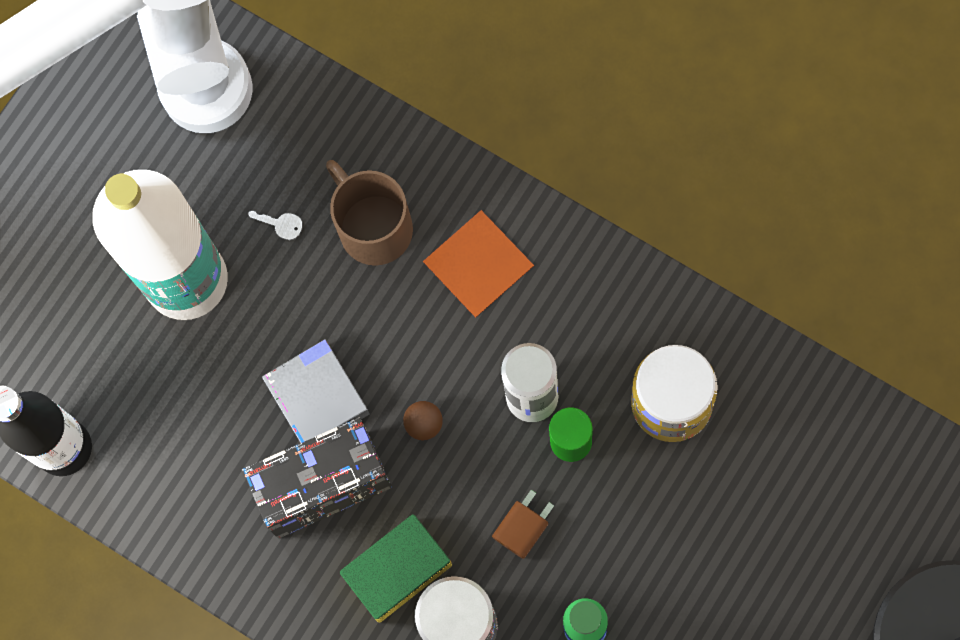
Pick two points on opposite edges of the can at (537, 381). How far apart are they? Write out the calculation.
True size ~ 5.0 cm
Edges: (504, 384), (556, 380)
Size in the image = sqrt((556 - 504)**2 + (384 - 380)**2) = 52 px
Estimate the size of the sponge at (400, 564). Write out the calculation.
True size ~ 9.2 cm
Edges: (359, 597), (433, 539)
Size in the image = sqrt((433 - 359)**2 + (597 - 539)**2) = 94 px
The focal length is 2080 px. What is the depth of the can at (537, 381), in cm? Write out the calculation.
Distance from the camera = focal length * true size / size in the image = 2080 * 5.0 / 52 = 200.0 cm
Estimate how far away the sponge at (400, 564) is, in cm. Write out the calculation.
Distance from the camera = focal length * true size / size in the image = 2080 * 9.2 / 94 = 203.6 cm
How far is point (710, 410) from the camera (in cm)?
203.1
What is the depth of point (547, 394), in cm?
200.6
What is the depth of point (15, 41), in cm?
193.9
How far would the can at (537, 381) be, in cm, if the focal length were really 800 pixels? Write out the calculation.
Distance from the camera = focal length * true size / size in the image = 800 * 5.0 / 52 = 76.9 cm
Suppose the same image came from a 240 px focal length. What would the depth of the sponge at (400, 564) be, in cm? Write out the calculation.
Distance from the camera = focal length * true size / size in the image = 240 * 9.2 / 94 = 23.5 cm
